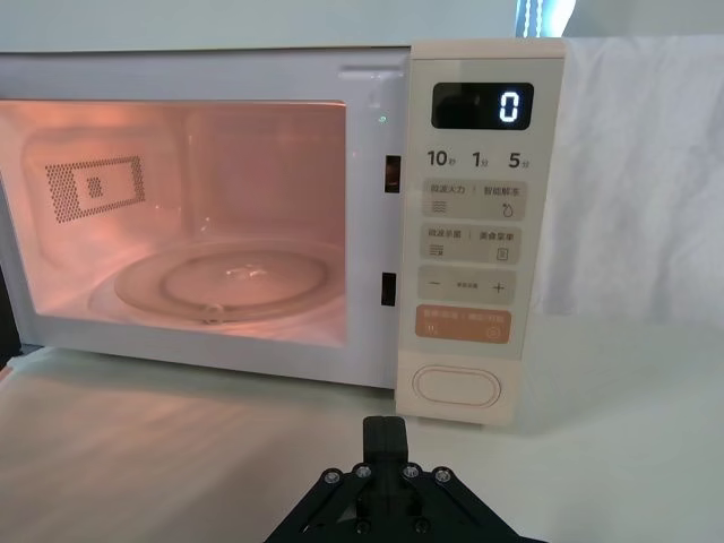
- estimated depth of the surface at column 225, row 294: 417 millimeters
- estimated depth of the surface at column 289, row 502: 256 millimeters
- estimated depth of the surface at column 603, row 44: 475 millimeters
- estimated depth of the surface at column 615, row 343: 442 millimeters
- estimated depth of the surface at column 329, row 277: 467 millimeters
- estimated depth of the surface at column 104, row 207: 438 millimeters
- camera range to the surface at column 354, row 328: 318 millimeters
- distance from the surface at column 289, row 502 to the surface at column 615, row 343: 356 millimeters
